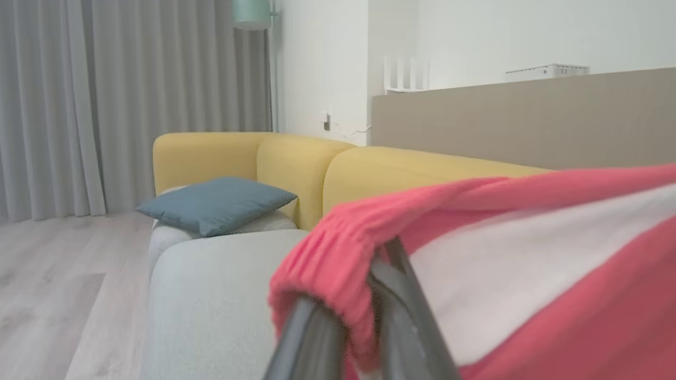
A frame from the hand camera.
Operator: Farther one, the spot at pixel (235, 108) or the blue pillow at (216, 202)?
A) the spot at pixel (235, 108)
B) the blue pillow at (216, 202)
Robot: A
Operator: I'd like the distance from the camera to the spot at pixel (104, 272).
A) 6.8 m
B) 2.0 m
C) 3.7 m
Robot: B
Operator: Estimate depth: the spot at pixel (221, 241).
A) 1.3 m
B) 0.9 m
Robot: A
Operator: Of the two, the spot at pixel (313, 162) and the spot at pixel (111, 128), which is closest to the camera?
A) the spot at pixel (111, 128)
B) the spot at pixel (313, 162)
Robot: B
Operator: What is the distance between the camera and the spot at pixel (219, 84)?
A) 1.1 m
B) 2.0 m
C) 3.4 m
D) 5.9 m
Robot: C
